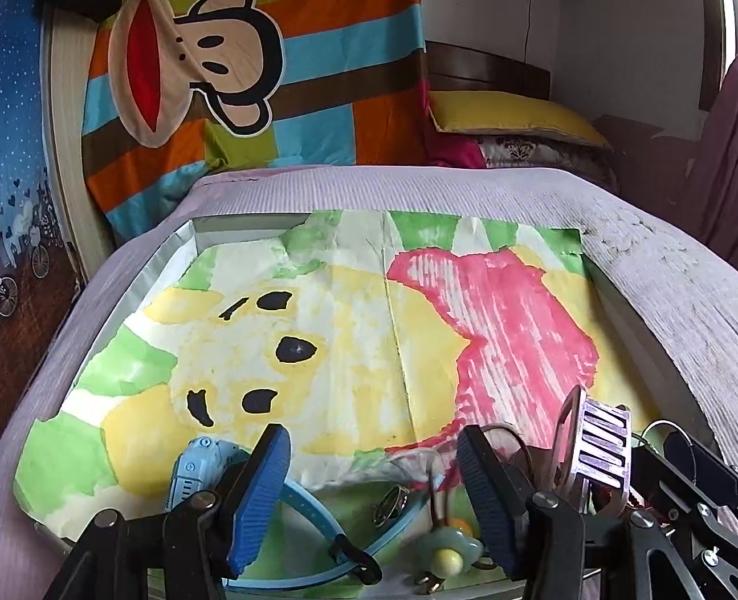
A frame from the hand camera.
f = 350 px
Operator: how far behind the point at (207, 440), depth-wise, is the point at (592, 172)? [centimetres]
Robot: Approx. 91.8 centimetres.
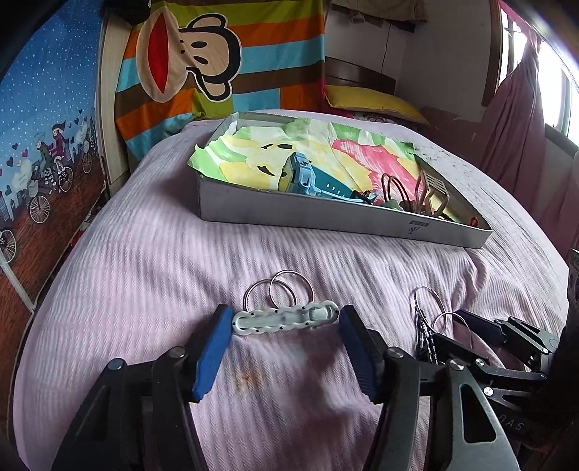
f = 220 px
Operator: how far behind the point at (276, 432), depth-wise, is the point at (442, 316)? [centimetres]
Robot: Approx. 7.1 centimetres.
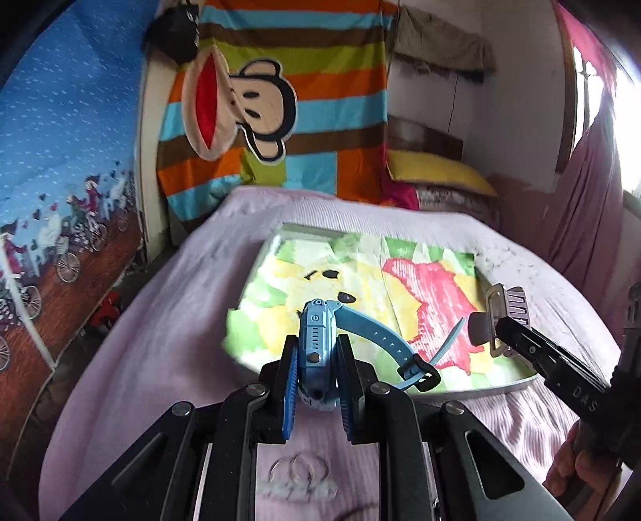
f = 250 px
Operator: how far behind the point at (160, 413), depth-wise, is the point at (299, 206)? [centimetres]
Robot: Approx. 34.8 centimetres.
